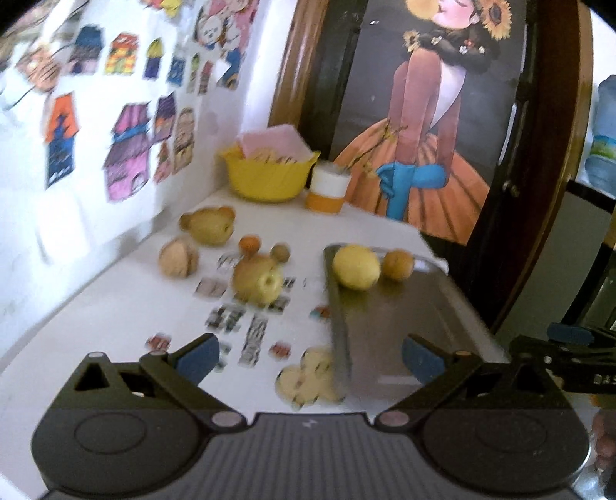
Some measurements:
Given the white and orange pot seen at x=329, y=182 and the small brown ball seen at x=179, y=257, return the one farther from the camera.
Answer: The white and orange pot
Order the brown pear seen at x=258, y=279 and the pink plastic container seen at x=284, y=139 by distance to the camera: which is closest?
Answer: The brown pear
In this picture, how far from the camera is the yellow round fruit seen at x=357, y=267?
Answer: 13.6in
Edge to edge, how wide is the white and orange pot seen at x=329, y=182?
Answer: 3.0in
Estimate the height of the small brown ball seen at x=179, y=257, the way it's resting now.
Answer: 1.5in
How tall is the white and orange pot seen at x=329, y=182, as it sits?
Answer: 3.9in
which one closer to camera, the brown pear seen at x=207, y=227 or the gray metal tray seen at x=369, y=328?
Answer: The gray metal tray
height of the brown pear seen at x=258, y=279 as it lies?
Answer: 1.9in
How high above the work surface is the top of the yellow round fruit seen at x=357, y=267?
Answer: 1.9in
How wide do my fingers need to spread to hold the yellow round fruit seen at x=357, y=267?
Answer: 2.4in
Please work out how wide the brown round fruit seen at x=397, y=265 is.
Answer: 1.8in
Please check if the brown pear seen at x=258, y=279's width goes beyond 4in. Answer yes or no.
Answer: No
